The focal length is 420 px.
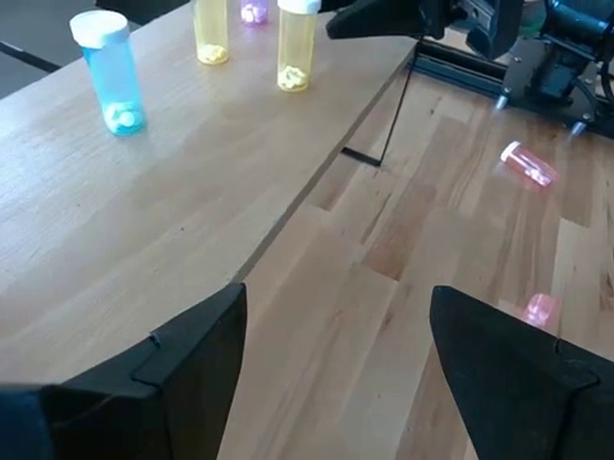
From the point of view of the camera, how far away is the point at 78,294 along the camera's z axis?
17.4 cm

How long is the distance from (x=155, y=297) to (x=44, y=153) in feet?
0.386

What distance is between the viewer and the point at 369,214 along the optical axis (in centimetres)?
42.4

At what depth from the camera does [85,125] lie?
24.6cm

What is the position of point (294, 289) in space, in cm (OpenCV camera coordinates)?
(-1.0, 5.1, 35.7)

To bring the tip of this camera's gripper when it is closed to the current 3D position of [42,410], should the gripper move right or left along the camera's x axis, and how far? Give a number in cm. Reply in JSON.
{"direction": "left", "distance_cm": 3.3}

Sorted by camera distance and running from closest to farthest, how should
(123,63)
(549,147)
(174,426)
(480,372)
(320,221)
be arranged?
(174,426) < (480,372) < (123,63) < (320,221) < (549,147)

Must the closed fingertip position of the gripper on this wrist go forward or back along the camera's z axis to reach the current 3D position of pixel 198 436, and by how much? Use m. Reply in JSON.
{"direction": "back", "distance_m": 0.038}

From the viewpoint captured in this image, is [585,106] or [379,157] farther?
[585,106]

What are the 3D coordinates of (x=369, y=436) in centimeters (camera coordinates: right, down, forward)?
(4.3, 14.4, 28.5)

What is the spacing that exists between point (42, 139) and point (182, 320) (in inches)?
8.24

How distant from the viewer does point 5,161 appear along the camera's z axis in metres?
0.220

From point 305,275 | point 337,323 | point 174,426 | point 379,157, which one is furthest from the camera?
point 379,157

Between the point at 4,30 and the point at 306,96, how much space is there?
262.2 cm

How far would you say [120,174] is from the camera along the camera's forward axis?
0.222m

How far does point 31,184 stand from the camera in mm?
212

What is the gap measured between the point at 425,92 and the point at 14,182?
1.710 ft

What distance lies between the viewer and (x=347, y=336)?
33.3 cm

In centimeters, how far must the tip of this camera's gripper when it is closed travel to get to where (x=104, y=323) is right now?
11.0

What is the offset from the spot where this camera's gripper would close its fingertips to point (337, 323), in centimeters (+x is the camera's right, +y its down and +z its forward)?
(1.4, 5.7, 23.1)

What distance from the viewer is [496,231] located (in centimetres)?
42.5

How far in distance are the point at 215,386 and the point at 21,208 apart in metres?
0.177

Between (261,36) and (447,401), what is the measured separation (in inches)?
12.67

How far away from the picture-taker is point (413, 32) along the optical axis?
31.5 cm

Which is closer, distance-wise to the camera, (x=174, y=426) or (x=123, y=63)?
(x=174, y=426)

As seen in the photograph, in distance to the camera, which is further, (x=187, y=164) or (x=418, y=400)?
(x=418, y=400)

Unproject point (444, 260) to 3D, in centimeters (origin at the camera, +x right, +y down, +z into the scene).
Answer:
(13.1, 2.9, 39.4)
